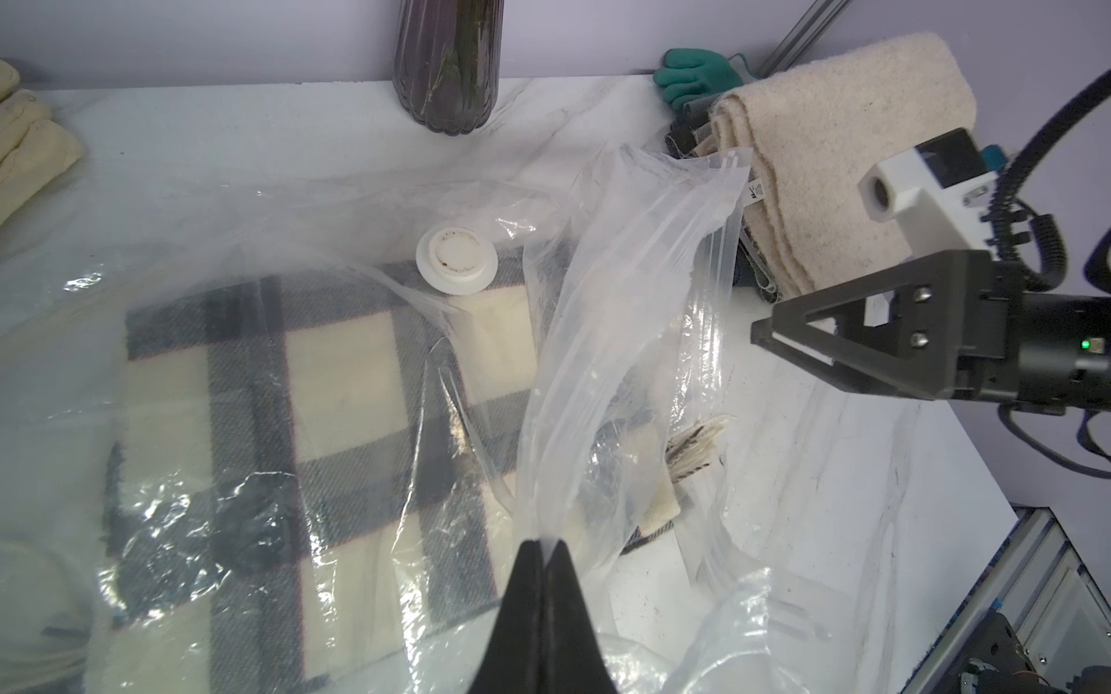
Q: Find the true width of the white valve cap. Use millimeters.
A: 68 millimeters.
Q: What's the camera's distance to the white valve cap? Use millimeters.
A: 332 millimeters.
